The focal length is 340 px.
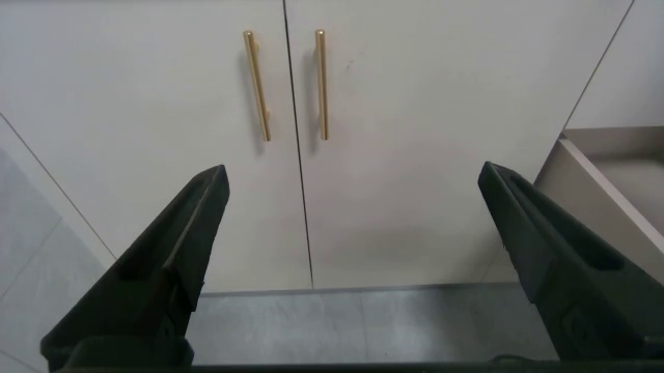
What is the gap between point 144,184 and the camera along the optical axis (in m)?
0.53

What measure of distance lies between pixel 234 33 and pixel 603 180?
0.56 m

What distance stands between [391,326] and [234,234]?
43.9 cm

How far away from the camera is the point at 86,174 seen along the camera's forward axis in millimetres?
511

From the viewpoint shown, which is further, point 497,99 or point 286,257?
point 286,257

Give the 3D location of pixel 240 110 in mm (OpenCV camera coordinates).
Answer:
(-117, -103, 436)

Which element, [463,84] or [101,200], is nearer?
[463,84]

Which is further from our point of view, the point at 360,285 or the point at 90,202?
the point at 360,285

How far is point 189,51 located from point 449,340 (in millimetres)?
778

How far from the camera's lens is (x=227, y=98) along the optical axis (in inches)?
16.70

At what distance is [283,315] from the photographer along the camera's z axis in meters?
0.81

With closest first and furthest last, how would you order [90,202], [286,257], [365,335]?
1. [90,202]
2. [286,257]
3. [365,335]

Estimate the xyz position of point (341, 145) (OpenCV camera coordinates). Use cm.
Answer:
(1.5, -6.3, 47.8)

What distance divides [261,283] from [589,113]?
2.113 feet

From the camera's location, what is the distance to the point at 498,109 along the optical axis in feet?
1.46

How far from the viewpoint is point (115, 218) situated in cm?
57.9

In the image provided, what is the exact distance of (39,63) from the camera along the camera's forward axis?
395 millimetres

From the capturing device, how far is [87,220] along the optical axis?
57.1 centimetres

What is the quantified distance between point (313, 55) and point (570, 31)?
0.29m

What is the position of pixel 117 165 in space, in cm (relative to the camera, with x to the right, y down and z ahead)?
(-31.4, -3.7, 49.7)

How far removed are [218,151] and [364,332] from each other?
1.800 ft

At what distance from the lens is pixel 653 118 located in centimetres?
47.0

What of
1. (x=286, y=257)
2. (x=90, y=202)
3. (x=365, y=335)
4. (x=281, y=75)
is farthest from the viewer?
(x=365, y=335)
